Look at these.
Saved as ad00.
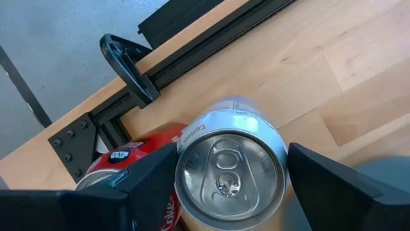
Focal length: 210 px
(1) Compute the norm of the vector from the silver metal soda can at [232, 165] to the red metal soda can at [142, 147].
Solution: roughly 2.8 inches
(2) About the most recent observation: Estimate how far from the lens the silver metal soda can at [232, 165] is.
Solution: roughly 4.0 inches
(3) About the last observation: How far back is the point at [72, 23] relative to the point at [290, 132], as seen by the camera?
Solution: roughly 36.2 inches
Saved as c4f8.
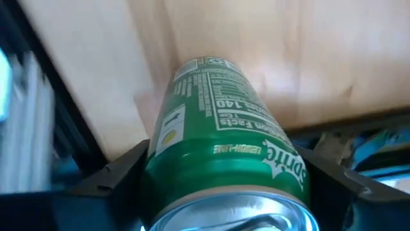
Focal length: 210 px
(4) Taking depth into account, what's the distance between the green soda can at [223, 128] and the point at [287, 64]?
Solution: roughly 4.9 inches
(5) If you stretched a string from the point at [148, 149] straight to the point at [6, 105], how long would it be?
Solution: roughly 5.0 inches
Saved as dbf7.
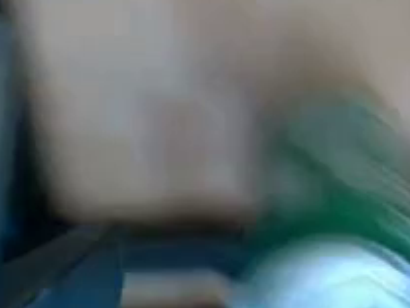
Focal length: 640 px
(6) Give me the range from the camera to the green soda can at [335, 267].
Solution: roughly 7.0 inches
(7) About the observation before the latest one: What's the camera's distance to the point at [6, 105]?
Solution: roughly 5.5 inches
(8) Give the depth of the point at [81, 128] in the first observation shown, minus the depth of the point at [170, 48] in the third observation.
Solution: -2.2 inches
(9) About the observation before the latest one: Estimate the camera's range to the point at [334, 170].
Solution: roughly 2.8 inches
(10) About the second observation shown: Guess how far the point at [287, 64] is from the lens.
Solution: roughly 6.5 inches
